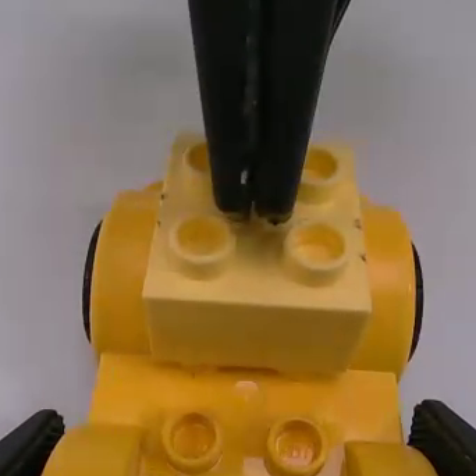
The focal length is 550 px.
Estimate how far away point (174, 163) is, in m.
0.09
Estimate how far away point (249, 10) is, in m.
0.06
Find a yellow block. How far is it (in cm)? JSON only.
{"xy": [258, 295], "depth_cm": 7.9}
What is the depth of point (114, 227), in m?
0.10
